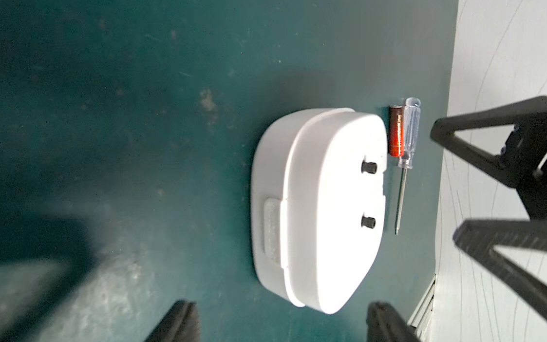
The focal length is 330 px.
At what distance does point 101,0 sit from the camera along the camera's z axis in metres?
0.09

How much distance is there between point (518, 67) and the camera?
567 millimetres

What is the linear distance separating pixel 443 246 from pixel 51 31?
75.2 centimetres

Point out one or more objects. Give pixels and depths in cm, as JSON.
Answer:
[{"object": "battery", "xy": [397, 132], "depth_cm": 31.7}, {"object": "alarm", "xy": [320, 207], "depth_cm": 13.9}]

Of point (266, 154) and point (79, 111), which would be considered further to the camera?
point (266, 154)

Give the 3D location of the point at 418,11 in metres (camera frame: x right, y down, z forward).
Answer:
(0.168, -0.174, 0.358)

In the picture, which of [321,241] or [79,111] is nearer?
[79,111]

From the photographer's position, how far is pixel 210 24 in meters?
0.12

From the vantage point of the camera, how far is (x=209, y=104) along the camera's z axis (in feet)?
0.41

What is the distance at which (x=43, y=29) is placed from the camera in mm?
79

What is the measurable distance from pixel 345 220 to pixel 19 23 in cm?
13.9

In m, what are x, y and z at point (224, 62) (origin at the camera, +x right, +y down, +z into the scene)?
(-0.019, -0.041, 0.128)

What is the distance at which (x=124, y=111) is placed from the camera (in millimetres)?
99

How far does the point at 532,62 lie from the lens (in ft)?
1.82

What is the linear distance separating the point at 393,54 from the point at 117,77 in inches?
10.83

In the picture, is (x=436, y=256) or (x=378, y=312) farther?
(x=436, y=256)

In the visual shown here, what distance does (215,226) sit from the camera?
13.9 centimetres

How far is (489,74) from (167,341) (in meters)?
0.70
